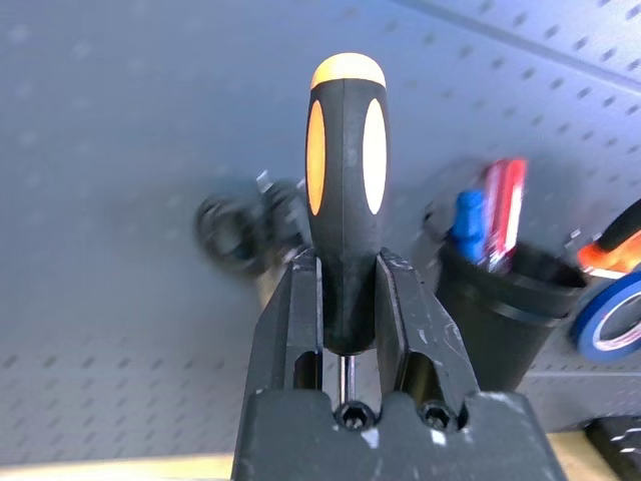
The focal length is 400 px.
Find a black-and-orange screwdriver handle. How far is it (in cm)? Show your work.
Location: (348, 137)
Opposite edges: (348, 53), (348, 354)
Size in pixels = 354 − 53 = 301 px
Actual size ≈ 8.5 cm
Distance from the camera = focal length × actual size ÷ size in pixels = 400 × 8.5 ÷ 301 = 11.3 cm
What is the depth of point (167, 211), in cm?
23.6
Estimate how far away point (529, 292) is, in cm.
19.9
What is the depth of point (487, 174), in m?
0.28
